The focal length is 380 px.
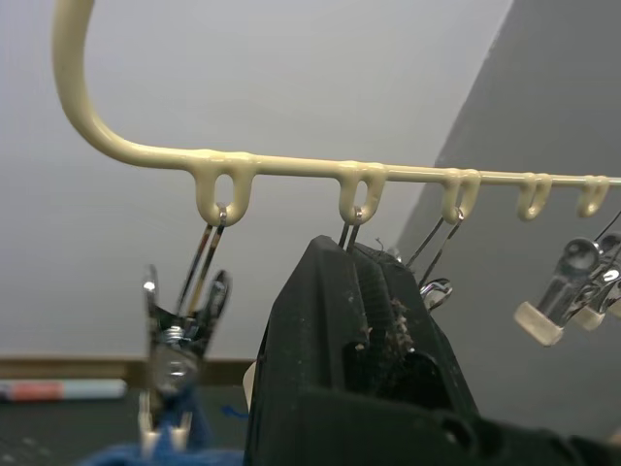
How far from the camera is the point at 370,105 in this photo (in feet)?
2.525

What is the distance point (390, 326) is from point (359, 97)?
0.750 meters

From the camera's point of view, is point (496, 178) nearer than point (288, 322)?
No

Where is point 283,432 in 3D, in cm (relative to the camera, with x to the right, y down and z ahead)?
(-0.4, 2.8, 5.4)

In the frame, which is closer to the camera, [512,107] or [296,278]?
[296,278]

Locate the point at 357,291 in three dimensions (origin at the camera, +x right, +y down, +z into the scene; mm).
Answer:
(9, 11, 73)

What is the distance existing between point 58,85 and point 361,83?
0.742 meters

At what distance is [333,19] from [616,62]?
45.6cm

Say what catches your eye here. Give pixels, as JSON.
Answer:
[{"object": "clip", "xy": [349, 239]}]

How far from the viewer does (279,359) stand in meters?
0.065

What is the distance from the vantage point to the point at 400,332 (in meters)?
0.067

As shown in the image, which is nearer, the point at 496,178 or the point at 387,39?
the point at 496,178

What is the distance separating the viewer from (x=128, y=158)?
11.5cm

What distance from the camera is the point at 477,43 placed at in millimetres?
773

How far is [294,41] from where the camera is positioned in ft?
2.209

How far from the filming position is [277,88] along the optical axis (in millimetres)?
706

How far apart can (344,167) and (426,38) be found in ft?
2.430

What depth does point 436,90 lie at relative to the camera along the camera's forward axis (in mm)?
796
